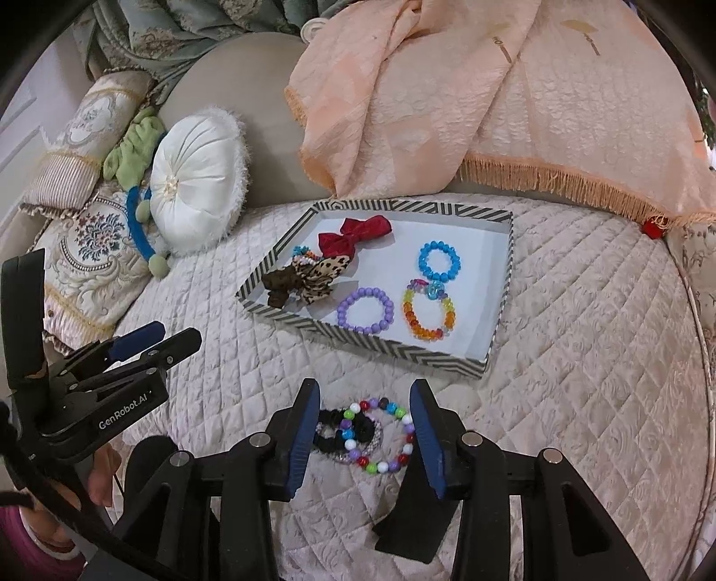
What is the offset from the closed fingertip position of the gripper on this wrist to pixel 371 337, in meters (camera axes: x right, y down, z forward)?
(0.009, -0.018, 0.124)

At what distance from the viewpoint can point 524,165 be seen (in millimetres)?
316

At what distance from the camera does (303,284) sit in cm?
33.6

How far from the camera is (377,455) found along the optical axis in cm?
21.2

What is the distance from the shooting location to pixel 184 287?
495mm

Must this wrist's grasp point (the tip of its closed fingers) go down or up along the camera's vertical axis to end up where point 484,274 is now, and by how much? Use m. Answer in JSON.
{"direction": "up", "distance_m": 0.086}

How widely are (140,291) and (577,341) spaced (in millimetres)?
933

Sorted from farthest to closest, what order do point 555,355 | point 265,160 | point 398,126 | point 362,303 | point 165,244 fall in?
point 165,244
point 265,160
point 398,126
point 362,303
point 555,355

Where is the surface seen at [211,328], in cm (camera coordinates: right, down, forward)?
(-23.3, 1.8, 38.8)

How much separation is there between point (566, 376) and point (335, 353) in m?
0.238

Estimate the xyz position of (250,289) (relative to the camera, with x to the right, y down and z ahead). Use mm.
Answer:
(-159, -40, 375)

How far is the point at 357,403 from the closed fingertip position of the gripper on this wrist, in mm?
110

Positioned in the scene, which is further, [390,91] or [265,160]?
[265,160]

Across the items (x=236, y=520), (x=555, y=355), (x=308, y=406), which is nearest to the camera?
(x=236, y=520)

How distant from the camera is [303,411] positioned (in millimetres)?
91

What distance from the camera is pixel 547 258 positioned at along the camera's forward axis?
11.17 inches

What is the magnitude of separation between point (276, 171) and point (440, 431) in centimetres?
66.7

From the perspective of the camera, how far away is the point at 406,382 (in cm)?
25.0

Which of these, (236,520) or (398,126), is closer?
(236,520)

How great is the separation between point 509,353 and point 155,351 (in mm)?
287

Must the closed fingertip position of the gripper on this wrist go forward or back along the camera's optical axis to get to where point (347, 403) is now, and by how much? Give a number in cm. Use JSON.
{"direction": "forward", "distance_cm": 12.3}

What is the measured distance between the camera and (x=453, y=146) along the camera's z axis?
339 mm

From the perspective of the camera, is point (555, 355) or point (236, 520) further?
point (555, 355)

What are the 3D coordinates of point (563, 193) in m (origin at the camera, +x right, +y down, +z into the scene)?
(0.328, -0.200, 0.322)

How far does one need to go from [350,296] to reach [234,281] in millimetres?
252

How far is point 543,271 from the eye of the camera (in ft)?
0.900

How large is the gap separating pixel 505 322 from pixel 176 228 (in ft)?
2.296
